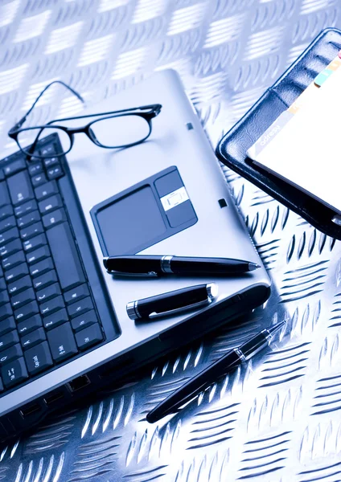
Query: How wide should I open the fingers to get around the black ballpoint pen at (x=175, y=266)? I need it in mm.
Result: about 14 mm
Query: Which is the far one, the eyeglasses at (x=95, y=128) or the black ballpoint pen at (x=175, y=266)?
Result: the eyeglasses
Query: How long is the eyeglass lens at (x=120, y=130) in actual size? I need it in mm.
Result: about 54 mm
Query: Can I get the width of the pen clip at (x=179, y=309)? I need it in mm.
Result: about 4 mm
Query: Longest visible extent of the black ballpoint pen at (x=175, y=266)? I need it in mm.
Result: about 123 mm
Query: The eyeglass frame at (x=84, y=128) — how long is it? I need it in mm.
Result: about 136 mm
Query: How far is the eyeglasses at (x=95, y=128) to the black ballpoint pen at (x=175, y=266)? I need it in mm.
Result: about 180 mm
